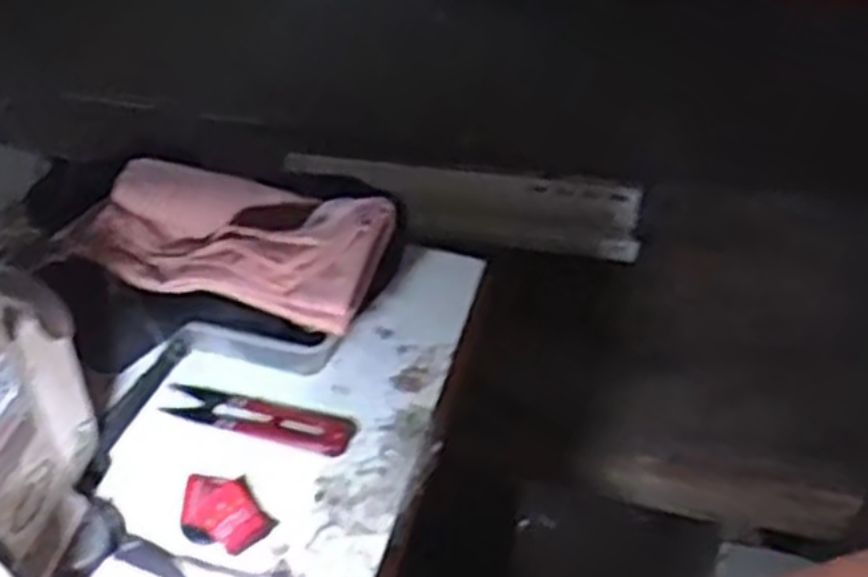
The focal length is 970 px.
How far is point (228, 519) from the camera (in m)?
0.474
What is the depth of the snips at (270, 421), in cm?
51.5
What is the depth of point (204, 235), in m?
0.531
